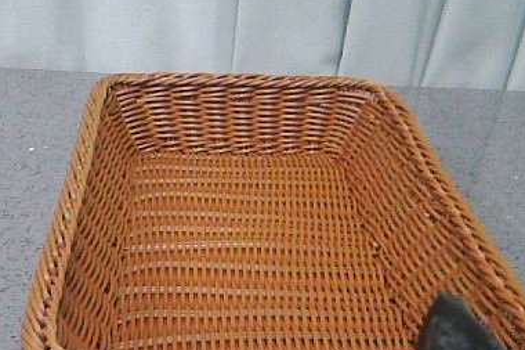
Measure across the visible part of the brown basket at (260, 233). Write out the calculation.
True size ≈ 24.1 cm
Edge pixels: (43, 253), (495, 247)
Size in the image = √((495 - 43)² + (253 - 247)²) = 452 px
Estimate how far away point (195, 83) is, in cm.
54.7
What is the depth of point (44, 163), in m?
0.55
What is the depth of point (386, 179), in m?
0.48
